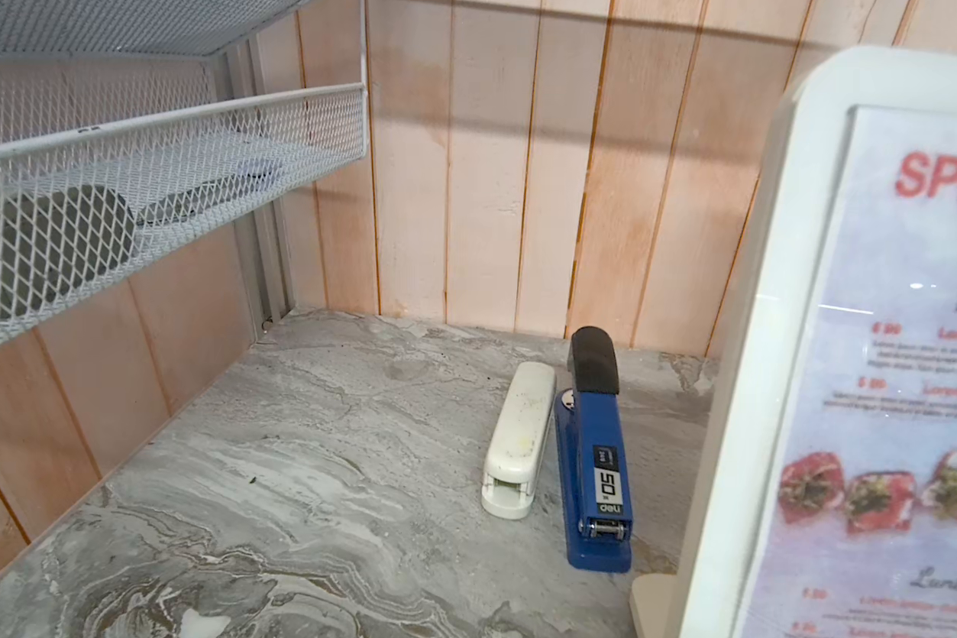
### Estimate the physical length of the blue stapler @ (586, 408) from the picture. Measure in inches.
Approx. 5.7 inches

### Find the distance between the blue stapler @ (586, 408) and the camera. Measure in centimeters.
Approx. 29.4 centimeters

